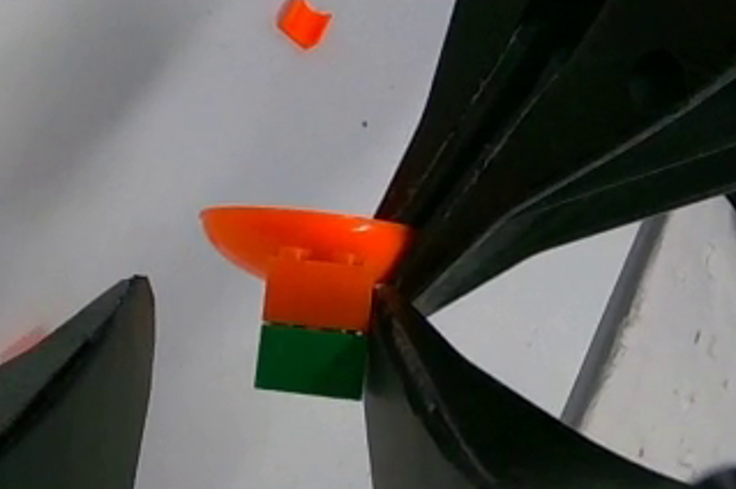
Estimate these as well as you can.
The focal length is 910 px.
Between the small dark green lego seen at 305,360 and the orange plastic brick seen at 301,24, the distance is 25.0 centimeters.
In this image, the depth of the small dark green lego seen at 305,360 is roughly 13.1 centimeters.
